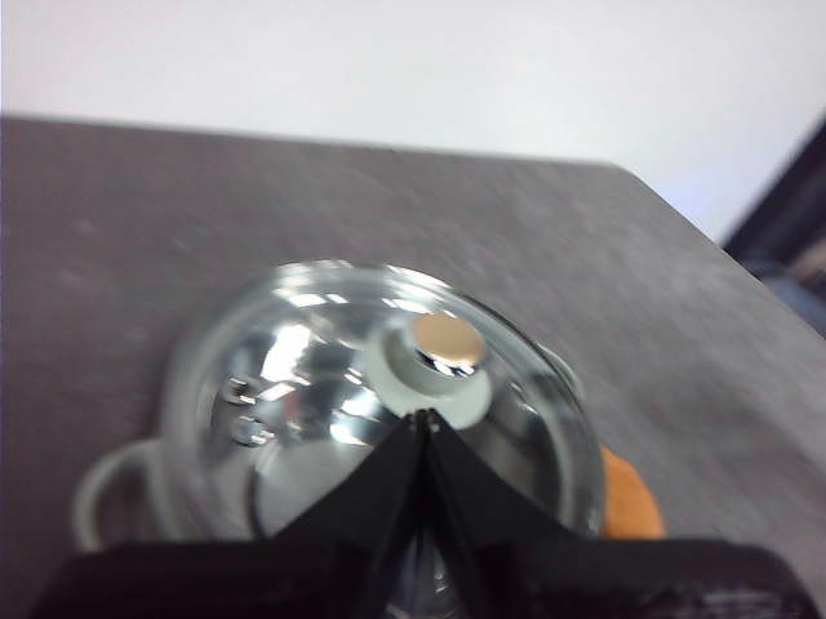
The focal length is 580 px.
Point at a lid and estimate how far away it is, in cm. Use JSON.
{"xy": [297, 374], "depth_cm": 38.1}
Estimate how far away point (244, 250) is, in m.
0.590
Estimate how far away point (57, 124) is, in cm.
63.7
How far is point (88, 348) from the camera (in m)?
0.444
